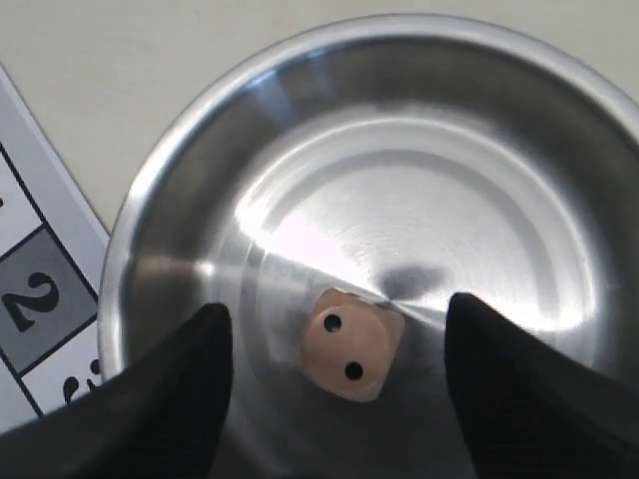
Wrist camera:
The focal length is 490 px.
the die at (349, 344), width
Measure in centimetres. Maybe 2.8 centimetres.
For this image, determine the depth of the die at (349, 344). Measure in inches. 5.9 inches.
